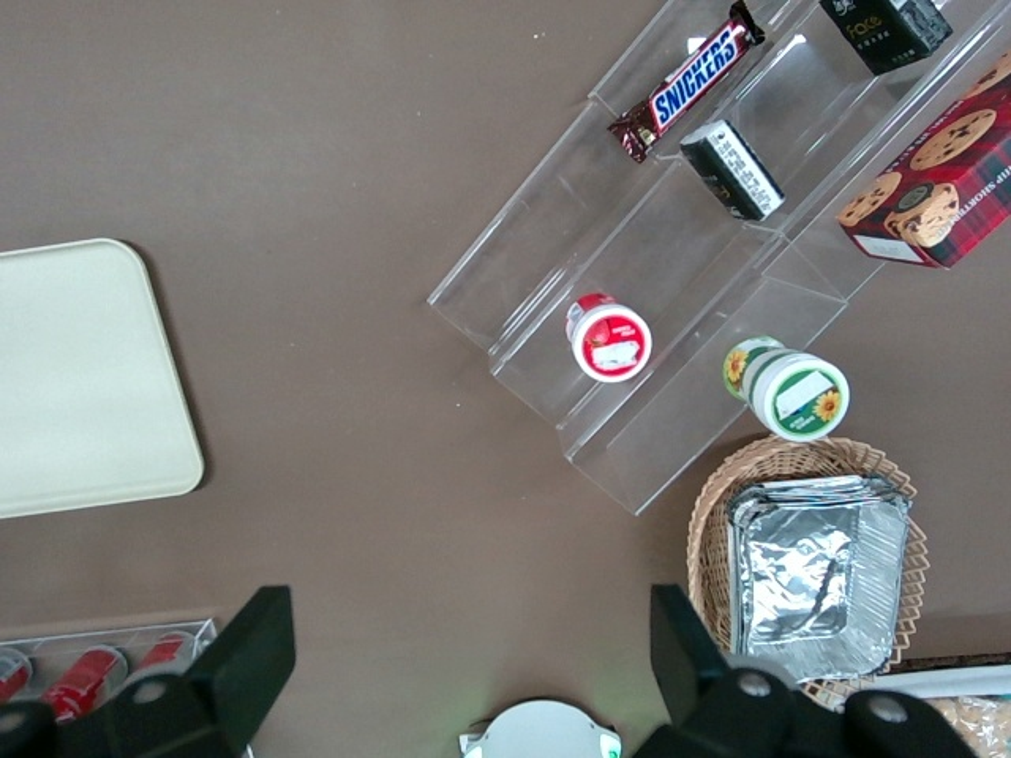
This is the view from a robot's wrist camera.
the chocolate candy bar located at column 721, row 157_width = 39 mm
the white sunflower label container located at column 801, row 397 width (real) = 49 mm
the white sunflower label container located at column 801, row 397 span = 91 mm
